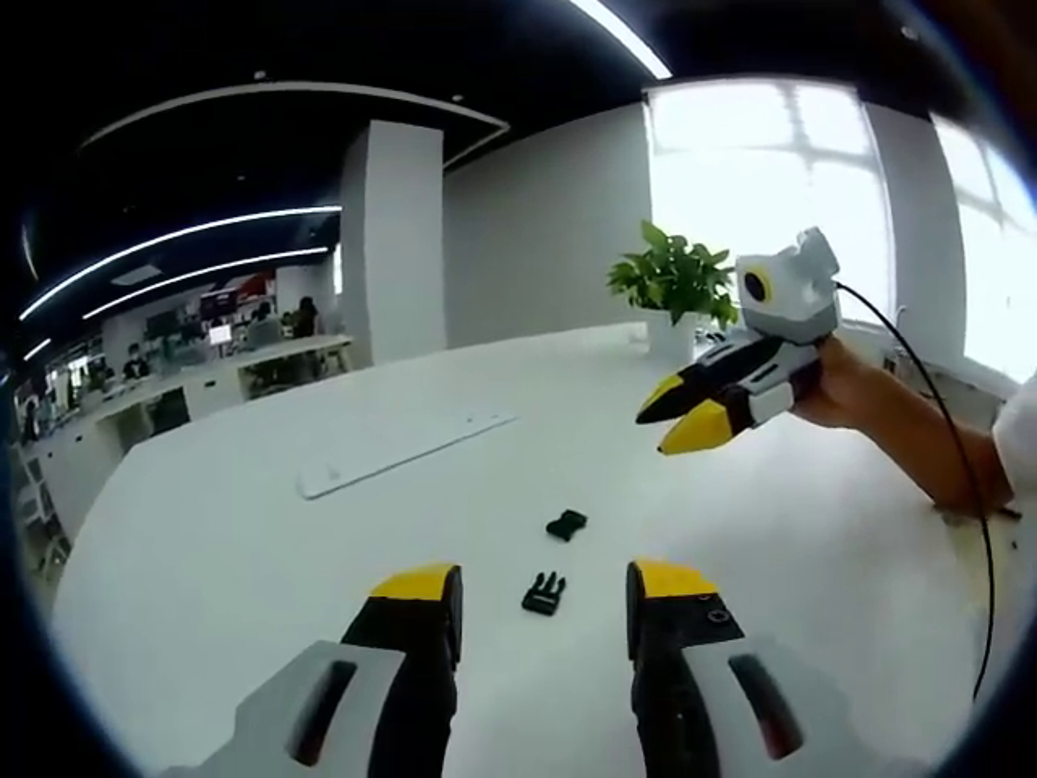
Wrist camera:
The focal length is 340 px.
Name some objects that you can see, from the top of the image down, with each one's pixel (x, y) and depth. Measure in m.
- green potted plant: [679, 287]; 0.759 m
- white rectangular board: [342, 465]; 0.350 m
- black plastic buckle: [569, 522]; 0.252 m
- black plastic buckle: [543, 597]; 0.184 m

